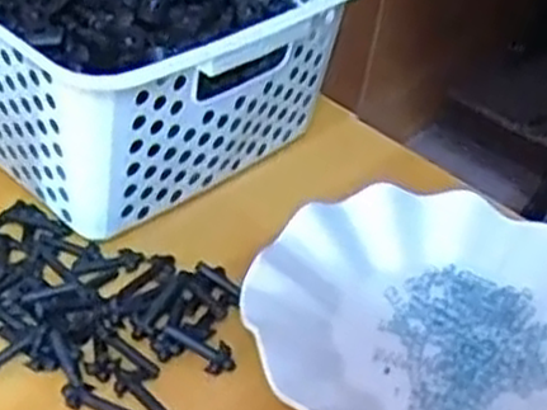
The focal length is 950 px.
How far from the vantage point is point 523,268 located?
500 mm

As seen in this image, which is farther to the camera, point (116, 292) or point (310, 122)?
point (310, 122)

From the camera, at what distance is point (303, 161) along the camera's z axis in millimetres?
588

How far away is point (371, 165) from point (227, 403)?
22.5 cm

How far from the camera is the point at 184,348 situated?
0.449m

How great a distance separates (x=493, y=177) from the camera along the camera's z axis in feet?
4.582

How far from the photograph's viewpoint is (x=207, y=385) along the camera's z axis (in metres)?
0.437

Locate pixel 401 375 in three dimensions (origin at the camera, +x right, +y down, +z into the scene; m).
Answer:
(0.060, 0.079, 0.451)

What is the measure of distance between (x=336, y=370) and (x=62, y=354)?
12.5 cm

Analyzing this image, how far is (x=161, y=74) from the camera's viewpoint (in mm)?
435

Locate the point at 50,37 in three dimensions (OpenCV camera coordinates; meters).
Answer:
(-0.115, -0.086, 0.482)

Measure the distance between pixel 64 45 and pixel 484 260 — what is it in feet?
0.811

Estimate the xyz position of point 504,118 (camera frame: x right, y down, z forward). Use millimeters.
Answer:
(381, -142, 1552)

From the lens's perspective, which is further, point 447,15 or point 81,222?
point 447,15

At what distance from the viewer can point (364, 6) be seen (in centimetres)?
142.3

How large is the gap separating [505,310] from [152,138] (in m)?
0.197

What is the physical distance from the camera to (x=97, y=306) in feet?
1.516

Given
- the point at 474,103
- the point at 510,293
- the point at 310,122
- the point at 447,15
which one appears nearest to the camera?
the point at 510,293

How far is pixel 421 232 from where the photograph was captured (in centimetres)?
51.7

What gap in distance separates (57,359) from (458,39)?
3.659 ft

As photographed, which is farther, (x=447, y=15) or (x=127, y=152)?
(x=447, y=15)

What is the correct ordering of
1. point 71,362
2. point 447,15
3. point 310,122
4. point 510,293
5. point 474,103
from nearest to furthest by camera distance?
point 71,362, point 510,293, point 310,122, point 447,15, point 474,103

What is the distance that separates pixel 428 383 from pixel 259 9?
9.03 inches
